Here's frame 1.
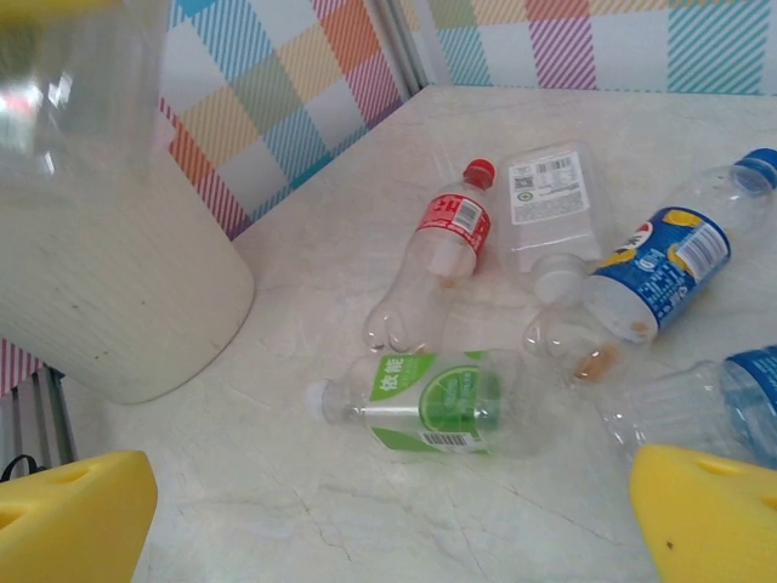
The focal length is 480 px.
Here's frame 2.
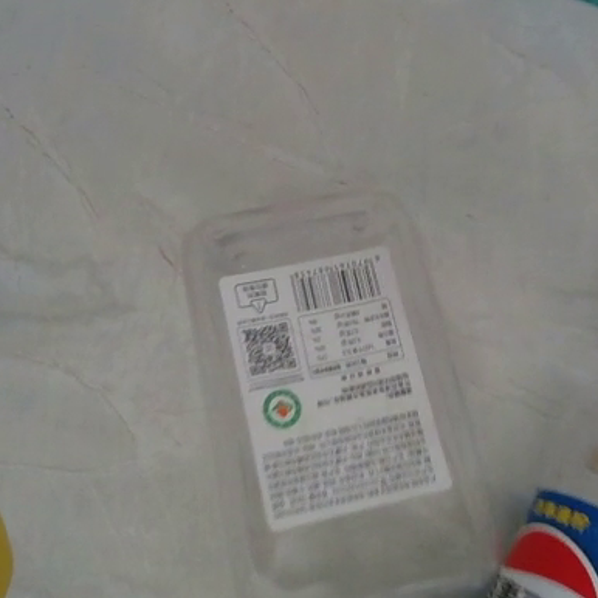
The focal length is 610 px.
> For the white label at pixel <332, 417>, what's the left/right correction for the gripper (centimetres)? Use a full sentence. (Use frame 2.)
In the left-right direction, the white label at pixel <332, 417> is displaced from the claw by 0.8 cm right.
